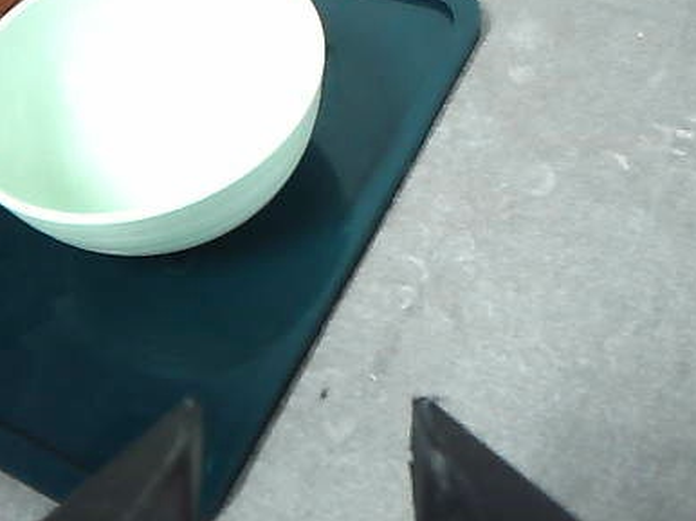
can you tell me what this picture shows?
a pale green bowl sits on a dark teal tray or mat on a grey speckled surface, with the two dark gripper fingers blurry at the bottom.
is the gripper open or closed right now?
it's open
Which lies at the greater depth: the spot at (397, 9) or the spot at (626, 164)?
the spot at (397, 9)
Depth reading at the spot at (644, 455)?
25.8 cm
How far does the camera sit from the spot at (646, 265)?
29.3 cm
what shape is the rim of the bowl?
the rim of the bowl is round.
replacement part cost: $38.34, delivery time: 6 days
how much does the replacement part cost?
$38.34
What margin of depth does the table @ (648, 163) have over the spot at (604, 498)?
6.4 cm
